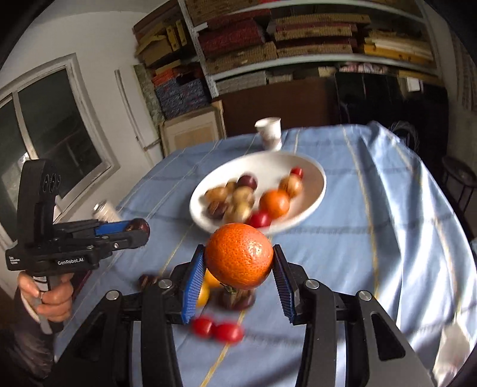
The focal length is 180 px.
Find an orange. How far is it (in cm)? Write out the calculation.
Pixel: (239, 253)
Edges: (209, 239), (269, 272)
Span in pixels = sqrt((269 - 209)^2 + (272 - 239)^2) = 68 px
Physical span ≈ 4.1 cm
Distance from the camera = focal length * physical span / span in pixels = 180 * 4.1 / 68 = 10.9 cm
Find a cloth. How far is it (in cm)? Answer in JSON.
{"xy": [385, 231], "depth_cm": 20.2}
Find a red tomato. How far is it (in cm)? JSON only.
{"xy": [227, 332], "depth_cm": 15.6}
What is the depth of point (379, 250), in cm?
19.1
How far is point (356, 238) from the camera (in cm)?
22.3
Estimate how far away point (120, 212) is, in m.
0.478
